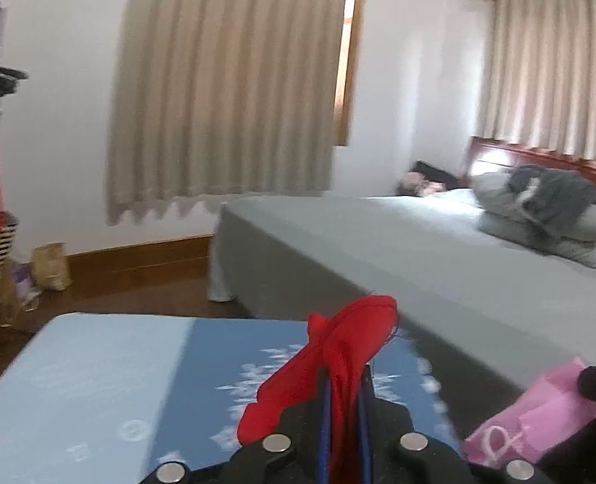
Question: distance from camera to the bag @ (540, 415)?
Answer: 13 cm

Question: How far are the bag @ (540, 415) and the blue table @ (80, 387) from each other?
Answer: 46 cm

Question: Work out how far the blue table @ (80, 387) is from the camera's viewpoint.
Answer: 34 cm

Question: Tell me: the point at (414, 111) or the point at (317, 231), which is nearer the camera?
Answer: The point at (317, 231)

Question: depth check: the point at (77, 215) vs the point at (501, 21), which is farther
Answer: The point at (501, 21)

